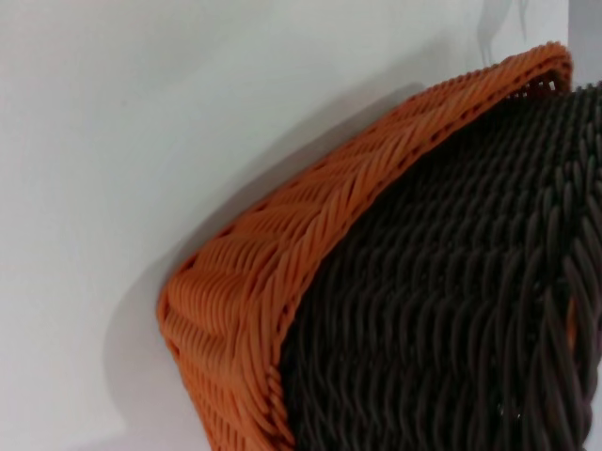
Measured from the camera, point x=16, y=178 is 0.190 m away.
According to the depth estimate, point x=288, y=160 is 0.299 m from the camera.
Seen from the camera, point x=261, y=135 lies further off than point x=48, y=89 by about 0.087 m.
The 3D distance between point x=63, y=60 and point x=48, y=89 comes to 0.012 m.
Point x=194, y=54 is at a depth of 0.243 m.
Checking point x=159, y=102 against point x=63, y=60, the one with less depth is point x=63, y=60.
